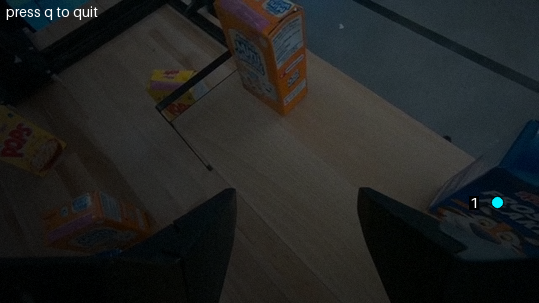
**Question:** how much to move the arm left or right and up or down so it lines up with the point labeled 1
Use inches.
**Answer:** 5.1 inches right, then 1.3 inches down

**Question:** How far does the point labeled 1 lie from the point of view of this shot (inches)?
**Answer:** 6.7 inches

